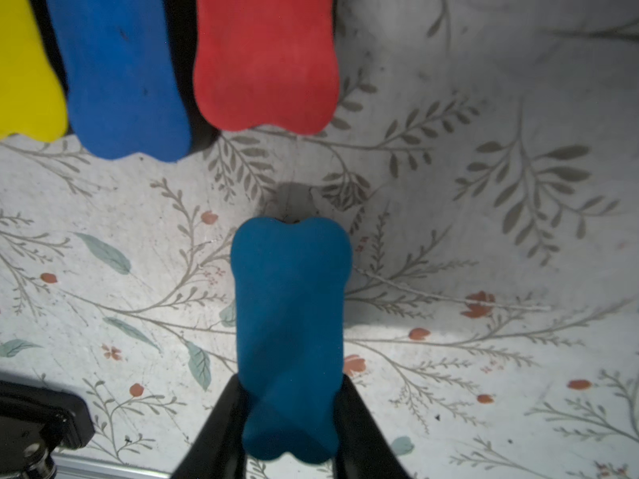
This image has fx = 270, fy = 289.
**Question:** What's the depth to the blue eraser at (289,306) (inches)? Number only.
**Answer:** 3.2

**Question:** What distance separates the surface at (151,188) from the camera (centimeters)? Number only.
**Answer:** 9.6

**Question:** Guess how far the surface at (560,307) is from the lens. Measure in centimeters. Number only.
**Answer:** 11.5

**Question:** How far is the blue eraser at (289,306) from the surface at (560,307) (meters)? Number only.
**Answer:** 0.107

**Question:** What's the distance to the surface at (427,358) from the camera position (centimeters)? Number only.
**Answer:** 12.6

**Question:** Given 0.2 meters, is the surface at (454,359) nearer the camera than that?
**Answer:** yes

